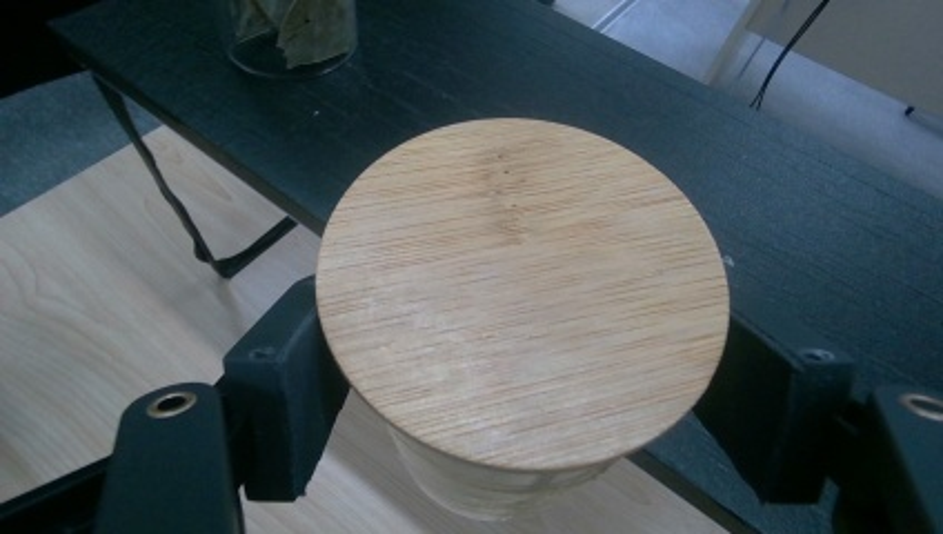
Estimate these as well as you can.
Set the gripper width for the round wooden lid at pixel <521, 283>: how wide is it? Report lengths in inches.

2.5 in

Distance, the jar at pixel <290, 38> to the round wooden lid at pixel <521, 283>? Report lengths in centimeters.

18.0 cm

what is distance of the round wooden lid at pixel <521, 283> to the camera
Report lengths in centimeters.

7.6 cm

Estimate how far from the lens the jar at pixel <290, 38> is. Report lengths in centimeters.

20.2 cm

